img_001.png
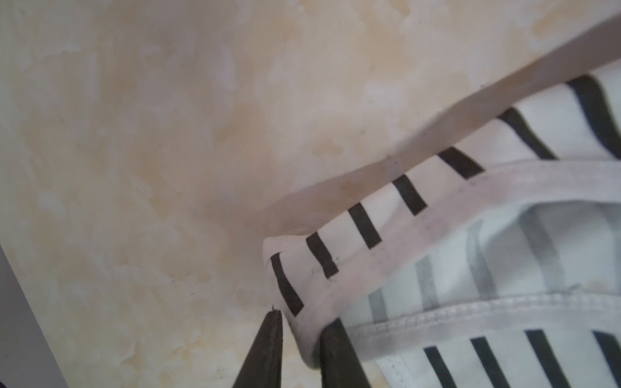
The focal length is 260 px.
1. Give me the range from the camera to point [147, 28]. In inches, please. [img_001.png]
4.7
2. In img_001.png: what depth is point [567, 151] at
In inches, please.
3.0
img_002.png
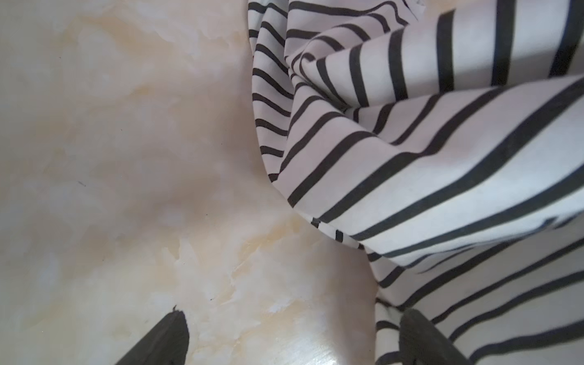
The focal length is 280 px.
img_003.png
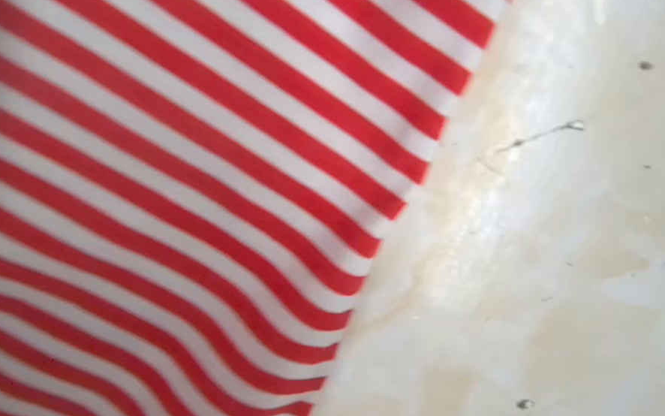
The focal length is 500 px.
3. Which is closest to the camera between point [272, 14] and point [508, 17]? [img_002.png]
point [508, 17]
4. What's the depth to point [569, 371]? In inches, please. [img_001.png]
3.7
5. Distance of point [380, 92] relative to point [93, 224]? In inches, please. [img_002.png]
7.5
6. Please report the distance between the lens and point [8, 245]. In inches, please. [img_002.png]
6.6
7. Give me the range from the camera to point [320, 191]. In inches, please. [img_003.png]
4.5
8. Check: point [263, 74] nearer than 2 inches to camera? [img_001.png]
nope
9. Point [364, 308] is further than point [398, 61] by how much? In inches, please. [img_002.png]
3.5
